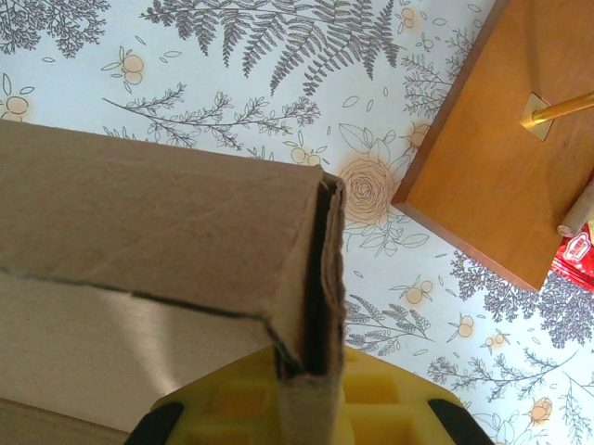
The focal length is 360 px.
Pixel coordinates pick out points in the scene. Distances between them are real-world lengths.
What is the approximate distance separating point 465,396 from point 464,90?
208 millimetres

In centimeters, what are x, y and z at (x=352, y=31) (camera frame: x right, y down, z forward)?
(3.4, -12.4, 23.3)

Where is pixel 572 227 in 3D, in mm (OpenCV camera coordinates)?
(182, 4, 240)

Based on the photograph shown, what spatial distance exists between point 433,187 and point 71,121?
0.211 m

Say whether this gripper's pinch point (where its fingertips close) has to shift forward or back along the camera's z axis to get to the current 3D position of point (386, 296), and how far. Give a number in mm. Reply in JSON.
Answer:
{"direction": "forward", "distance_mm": 143}

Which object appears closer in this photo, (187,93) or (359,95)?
(187,93)

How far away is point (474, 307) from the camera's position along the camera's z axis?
0.831 ft

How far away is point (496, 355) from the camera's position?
0.257 m

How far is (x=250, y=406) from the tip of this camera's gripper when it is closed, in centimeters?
2.4

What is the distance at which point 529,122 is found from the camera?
246mm

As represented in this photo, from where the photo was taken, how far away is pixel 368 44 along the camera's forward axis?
23.6cm

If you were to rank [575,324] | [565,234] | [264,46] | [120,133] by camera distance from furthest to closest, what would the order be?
[575,324], [565,234], [264,46], [120,133]

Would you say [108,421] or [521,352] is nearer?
[108,421]

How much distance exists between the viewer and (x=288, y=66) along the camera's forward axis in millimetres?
222

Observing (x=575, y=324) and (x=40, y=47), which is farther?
(x=575, y=324)

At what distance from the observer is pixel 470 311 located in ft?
0.827

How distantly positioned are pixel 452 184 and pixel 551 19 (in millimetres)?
144

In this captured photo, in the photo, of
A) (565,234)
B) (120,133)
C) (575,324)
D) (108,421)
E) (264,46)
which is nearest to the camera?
(108,421)

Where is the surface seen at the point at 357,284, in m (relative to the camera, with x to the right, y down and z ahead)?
(0.037, 0.039, 0.231)

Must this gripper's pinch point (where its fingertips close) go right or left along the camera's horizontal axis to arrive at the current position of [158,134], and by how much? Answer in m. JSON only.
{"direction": "left", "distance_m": 0.080}

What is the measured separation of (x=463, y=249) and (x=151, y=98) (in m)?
0.217

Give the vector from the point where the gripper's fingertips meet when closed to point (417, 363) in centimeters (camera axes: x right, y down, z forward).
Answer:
(7.7, 5.9, 14.8)

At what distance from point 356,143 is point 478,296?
0.138 m

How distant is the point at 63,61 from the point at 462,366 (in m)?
0.309

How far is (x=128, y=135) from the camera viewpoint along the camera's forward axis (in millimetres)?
198

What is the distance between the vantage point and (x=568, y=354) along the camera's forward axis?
0.899 feet

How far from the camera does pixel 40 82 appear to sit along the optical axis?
0.616ft
